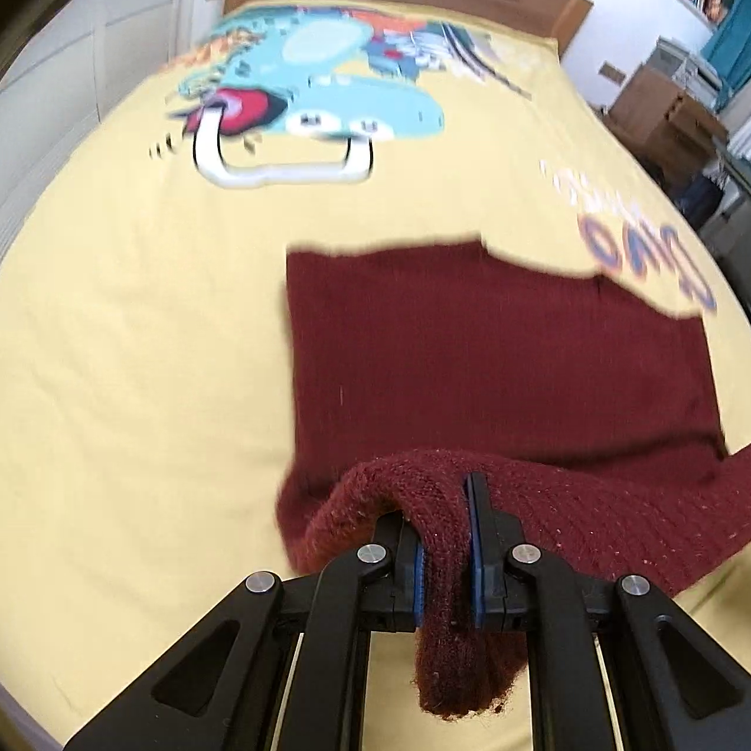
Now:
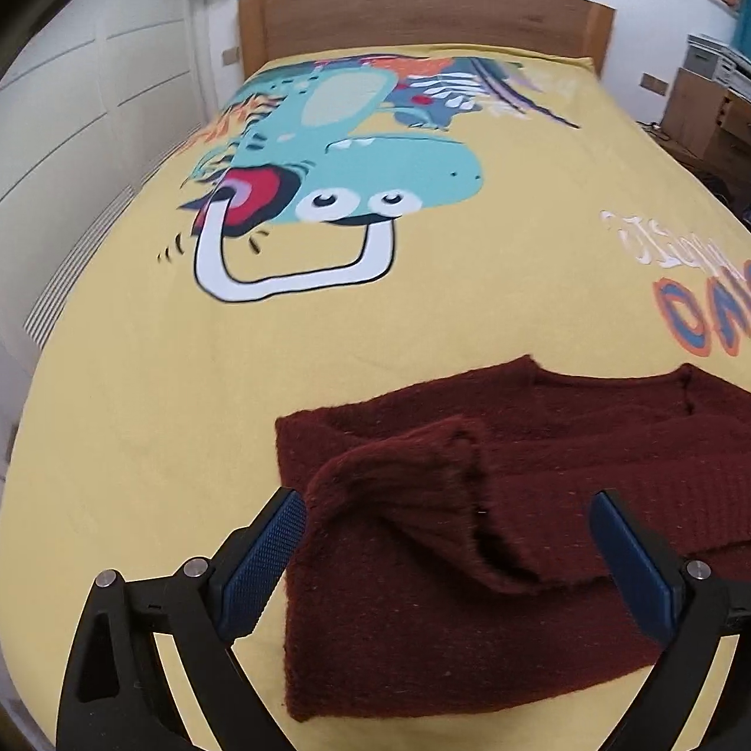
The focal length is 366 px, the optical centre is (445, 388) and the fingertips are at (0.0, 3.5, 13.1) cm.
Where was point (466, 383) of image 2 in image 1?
[430, 248]
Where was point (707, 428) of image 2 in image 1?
[613, 314]
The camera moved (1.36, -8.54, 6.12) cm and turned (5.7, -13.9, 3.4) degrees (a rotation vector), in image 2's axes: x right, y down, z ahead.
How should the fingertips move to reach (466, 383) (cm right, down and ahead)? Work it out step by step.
In image 1: (430, 248)
Lens distortion: too large to triangulate
Depth by eye ≈ 25.7 cm
Right of the camera = (x − centre x) × depth ÷ focal length = (466 − 445) × 25.7 ÷ 366 = 1.5 cm
Down from the camera = (y − centre y) × depth ÷ focal length = (383 − 388) × 25.7 ÷ 366 = -0.4 cm
Offset = (right, down, depth) − fingertips = (1.5, -0.4, 25.7) − (0.0, 3.5, 13.1) = (1.5, -3.9, 12.6) cm
Would the fingertips close on that exact spot? no
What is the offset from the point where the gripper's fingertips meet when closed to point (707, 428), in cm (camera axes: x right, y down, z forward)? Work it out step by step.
In image 1: (613, 314)
Lens distortion: too large to triangulate
Depth by eye ≈ 24.6 cm
Right of the camera ≈ 21.7 cm
Down from the camera ≈ 3.3 cm
Offset = (right, down, depth) − fingertips = (21.7, 3.3, 24.6) − (0.0, 3.5, 13.1) = (21.7, -0.2, 11.5) cm
Would the fingertips close on that exact spot? no
